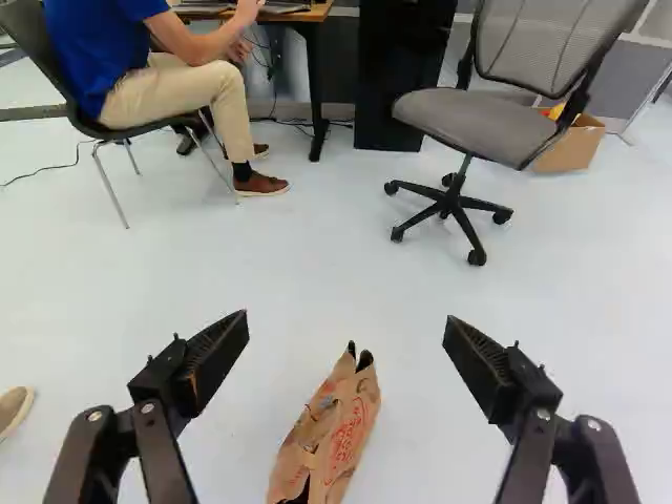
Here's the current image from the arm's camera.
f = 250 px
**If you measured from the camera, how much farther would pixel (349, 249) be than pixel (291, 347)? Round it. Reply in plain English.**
By about 29 centimetres.

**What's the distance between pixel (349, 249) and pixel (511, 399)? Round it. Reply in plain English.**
Roughly 109 centimetres.

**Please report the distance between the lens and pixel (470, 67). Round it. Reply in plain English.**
About 100 centimetres from the camera.

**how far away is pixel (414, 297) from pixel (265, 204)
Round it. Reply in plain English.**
The distance is about 94 centimetres.

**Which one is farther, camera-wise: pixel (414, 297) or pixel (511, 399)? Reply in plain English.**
Pixel (414, 297) is further away.

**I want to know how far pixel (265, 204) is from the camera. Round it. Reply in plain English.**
Somewhere near 139 centimetres.

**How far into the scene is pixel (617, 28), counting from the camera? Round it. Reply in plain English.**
The camera is 65 centimetres from pixel (617, 28).

